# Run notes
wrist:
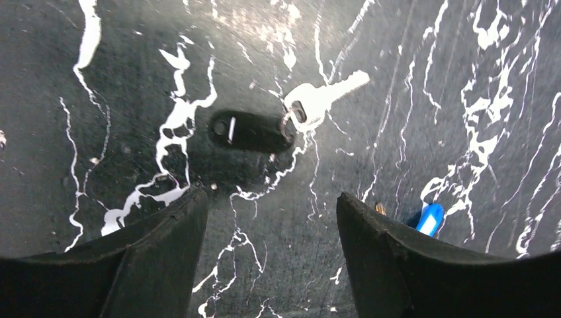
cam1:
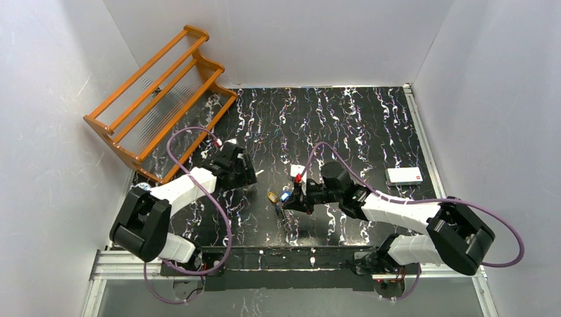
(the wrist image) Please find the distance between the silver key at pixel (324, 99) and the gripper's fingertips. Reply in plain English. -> Distance from the claw tips to the silver key at pixel (324, 99) is estimated at 64 millimetres.
